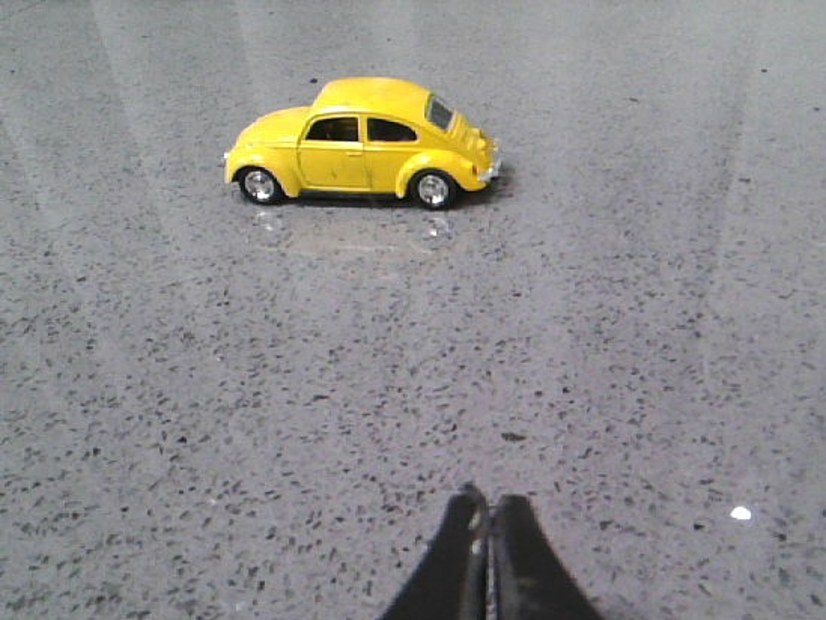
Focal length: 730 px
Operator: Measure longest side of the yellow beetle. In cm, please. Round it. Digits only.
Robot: 10
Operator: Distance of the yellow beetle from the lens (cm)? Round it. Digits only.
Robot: 28
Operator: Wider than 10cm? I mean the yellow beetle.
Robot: No
